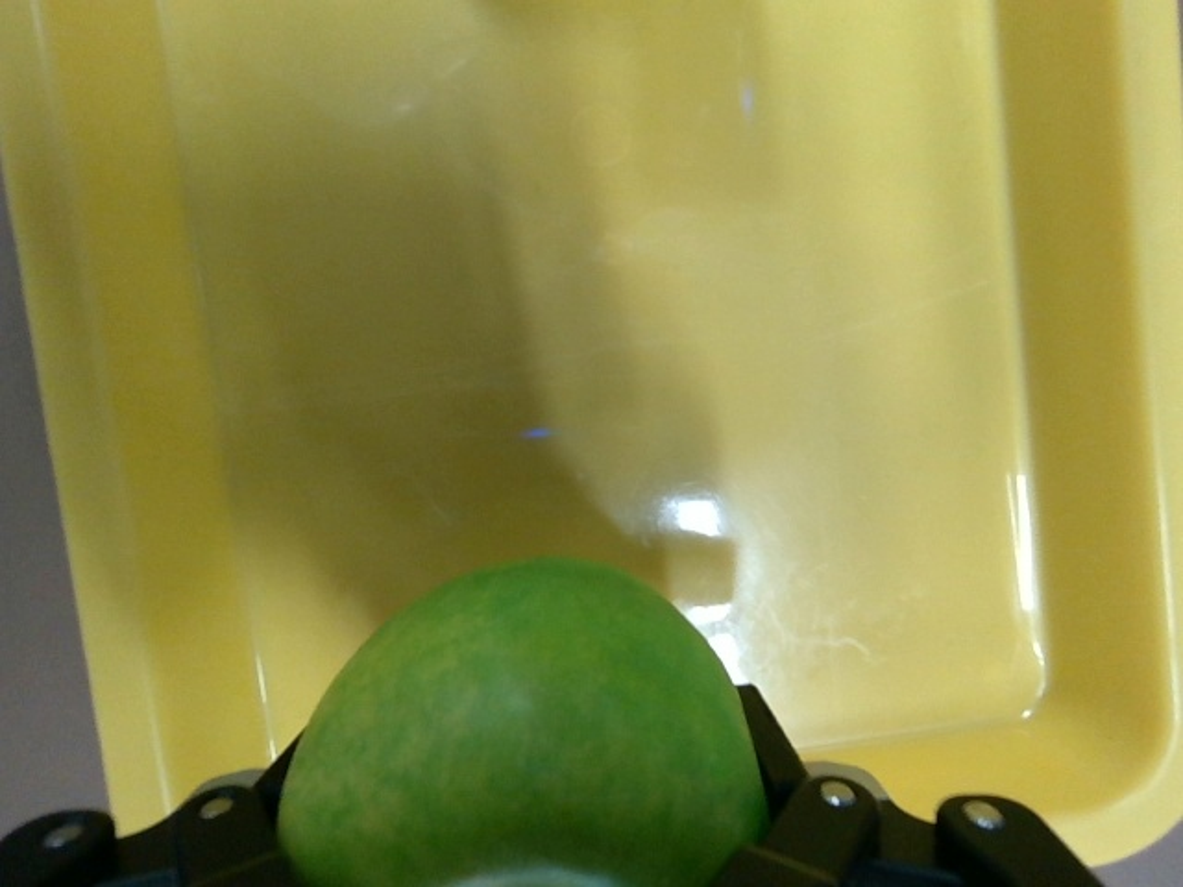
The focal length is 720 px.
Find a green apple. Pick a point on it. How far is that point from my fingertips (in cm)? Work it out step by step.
Where the fingertips would meet: at (548, 706), depth ~ 16.4 cm
Green apple: at (536, 729), depth ~ 10.1 cm
Ahead = object depth - fingertip depth = 10.1 - 16.4 = -6.3 cm
Right of the fingertips ~ 0.2 cm
Down from the fingertips ~ -2.0 cm
Total distance = sqrt(ahead**2 + right**2 + down**2) = sqrt((-6.3)**2 + 0.2**2 + (-2.0)**2) = 6.6 cm
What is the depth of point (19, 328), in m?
0.182
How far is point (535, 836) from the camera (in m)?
0.099
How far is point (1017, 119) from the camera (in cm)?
18.7
